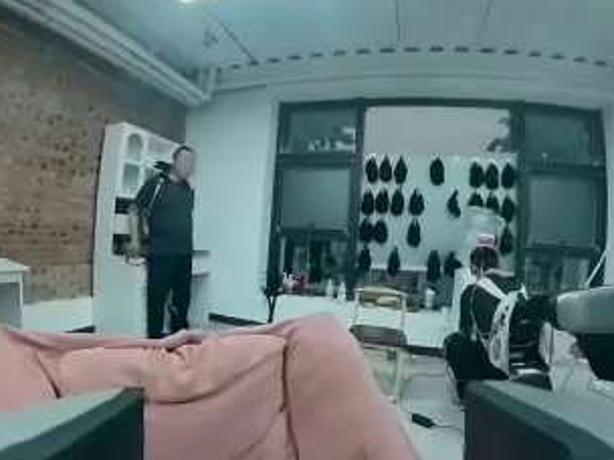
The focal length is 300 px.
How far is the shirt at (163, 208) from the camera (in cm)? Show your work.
Actual size ≈ 62.8 cm
Edges: (163, 174), (163, 255)
Apparent size = 255 - 174 = 81 px
Distance = focal length * actual size / apparent size = 300 * 62.8 / 81 = 232.6 cm
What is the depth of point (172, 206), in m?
2.255
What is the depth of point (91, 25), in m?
1.741
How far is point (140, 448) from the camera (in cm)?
6.9
